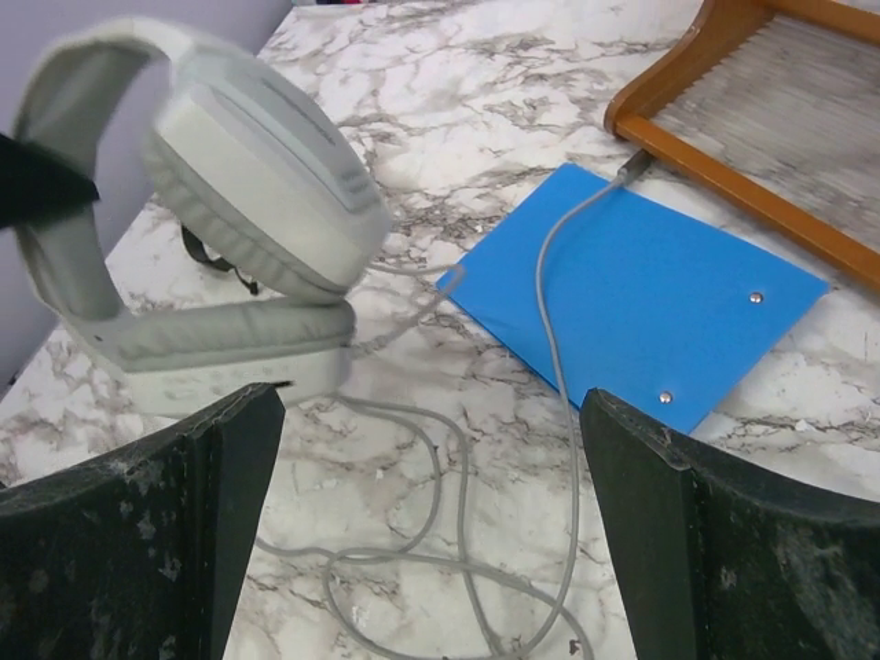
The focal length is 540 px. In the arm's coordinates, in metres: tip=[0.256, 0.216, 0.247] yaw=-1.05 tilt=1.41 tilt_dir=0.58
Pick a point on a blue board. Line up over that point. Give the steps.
Blue board: pixel (649, 288)
Where the gripper would land: (563, 541)
Error right in the image ≈ 0.083 m
Error up in the image ≈ 0.159 m
Image right, in the arm's axes = (cos(yaw), sin(yaw)) = (cos(-1.05), sin(-1.05)) = (0.498, -0.867)
Image up, in the arm's axes = (-sin(yaw), cos(yaw)) = (0.867, 0.498)
Move = error right × image right + error up × image up = 0.083 × (0.498, -0.867) + 0.159 × (0.867, 0.498) = (0.179, 0.007) m
New position = tip + move = (0.256, 0.216) + (0.179, 0.007) = (0.435, 0.223) m
Distance to move = √(0.179² + 0.007²) = 0.179 m
Lined up before moving (within 0.02 m)? 0.179 ≥ 0.02, so no
